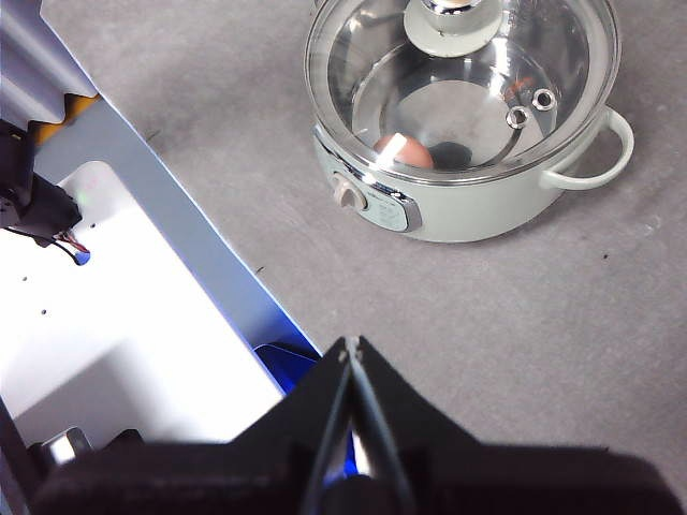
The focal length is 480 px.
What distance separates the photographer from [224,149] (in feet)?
1.79

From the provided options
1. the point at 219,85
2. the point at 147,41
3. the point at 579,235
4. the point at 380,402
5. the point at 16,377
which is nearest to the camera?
the point at 380,402

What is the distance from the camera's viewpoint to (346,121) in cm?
39.4

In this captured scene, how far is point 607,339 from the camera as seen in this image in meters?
0.42

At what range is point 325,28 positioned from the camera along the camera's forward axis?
1.371ft

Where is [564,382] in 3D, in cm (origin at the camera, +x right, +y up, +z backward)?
(18.0, -10.8, -41.4)

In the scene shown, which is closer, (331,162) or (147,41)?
(331,162)

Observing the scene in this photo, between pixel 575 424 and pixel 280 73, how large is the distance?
1.557ft

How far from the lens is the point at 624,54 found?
50.4cm

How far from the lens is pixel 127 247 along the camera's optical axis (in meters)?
0.52

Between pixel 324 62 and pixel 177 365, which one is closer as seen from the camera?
pixel 324 62

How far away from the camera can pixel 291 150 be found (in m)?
0.53

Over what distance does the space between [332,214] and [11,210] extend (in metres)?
0.30

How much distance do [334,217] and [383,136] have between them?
0.312 ft

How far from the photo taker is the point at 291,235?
1.640 feet

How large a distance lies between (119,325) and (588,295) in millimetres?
449

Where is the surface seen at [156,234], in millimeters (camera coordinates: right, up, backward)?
(-210, 23, -521)

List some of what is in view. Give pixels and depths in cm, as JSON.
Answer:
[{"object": "control panel", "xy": [370, 197], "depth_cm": 39.1}]
